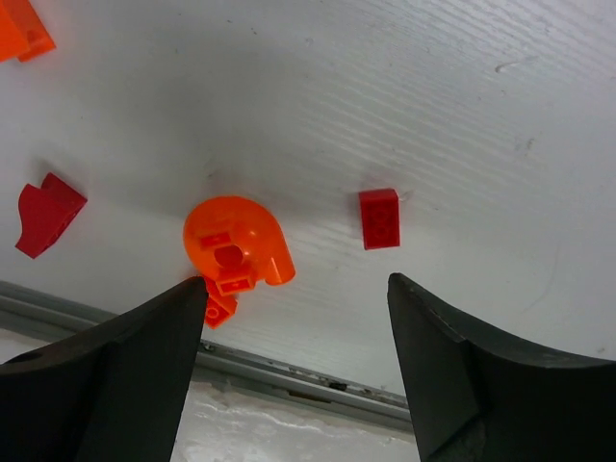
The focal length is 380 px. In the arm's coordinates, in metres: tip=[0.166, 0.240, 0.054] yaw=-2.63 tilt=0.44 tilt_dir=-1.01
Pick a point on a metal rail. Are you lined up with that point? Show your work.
Metal rail: at (289, 375)
Where the gripper would land: (300, 245)
Error right in the image ≈ -0.009 m
Error up in the image ≈ -0.094 m
Image right, in the arm's axes = (cos(yaw), sin(yaw)) = (cos(-2.63), sin(-2.63)) = (-0.872, -0.490)
Image up, in the arm's axes = (-sin(yaw), cos(yaw)) = (0.490, -0.872)
Move = error right × image right + error up × image up = -0.009 × (-0.872, -0.490) + (-0.094) × (0.490, -0.872) = (-0.038, 0.086) m
Goal = tip + move = (0.166, 0.240) + (-0.038, 0.086) = (0.128, 0.326) m
Distance to move = √((-0.038)² + 0.086²) = 0.094 m
Lined up (within 0.02 m)? 0.094 ≥ 0.02, so no
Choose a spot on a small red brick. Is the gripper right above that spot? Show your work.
Small red brick: at (379, 217)
Where the gripper would land: (300, 245)
Error right in the image ≈ 0.034 m
Error up in the image ≈ 0.019 m
Image right, in the arm's axes = (cos(yaw), sin(yaw)) = (cos(-2.63), sin(-2.63)) = (-0.872, -0.490)
Image up, in the arm's axes = (-sin(yaw), cos(yaw)) = (0.490, -0.872)
Move = error right × image right + error up × image up = 0.034 × (-0.872, -0.490) + 0.019 × (0.490, -0.872) = (-0.020, -0.033) m
Goal = tip + move = (0.166, 0.240) + (-0.020, -0.033) = (0.146, 0.207) m
Distance to move = √((-0.020)² + (-0.033)²) = 0.039 m
Lined up (within 0.02 m)? 0.039 ≥ 0.02, so no
